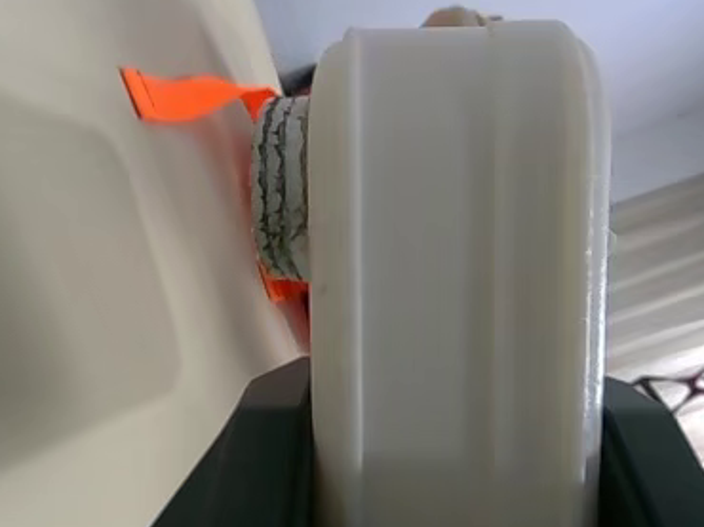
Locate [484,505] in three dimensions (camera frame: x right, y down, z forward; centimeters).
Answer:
(1.2, 2.2, 6.5)

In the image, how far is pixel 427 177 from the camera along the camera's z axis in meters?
0.070

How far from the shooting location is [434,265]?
6.8 cm

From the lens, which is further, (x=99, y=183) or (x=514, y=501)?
(x=99, y=183)

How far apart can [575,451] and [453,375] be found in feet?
0.042

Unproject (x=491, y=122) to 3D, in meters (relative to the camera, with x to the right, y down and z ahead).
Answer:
(0.013, -0.013, 0.070)

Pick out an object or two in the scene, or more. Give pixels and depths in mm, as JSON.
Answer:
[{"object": "box", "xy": [461, 349], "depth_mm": 67}]

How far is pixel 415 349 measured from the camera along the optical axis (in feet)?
0.220

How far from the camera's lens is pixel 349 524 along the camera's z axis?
0.066m

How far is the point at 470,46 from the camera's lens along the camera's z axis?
7.2cm

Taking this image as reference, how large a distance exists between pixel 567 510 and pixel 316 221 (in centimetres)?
3.5

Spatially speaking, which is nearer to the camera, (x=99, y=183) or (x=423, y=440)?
(x=423, y=440)

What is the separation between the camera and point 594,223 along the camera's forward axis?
6.8 cm

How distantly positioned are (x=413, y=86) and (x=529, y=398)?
31mm

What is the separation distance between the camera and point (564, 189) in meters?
0.068

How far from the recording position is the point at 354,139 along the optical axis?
0.071m
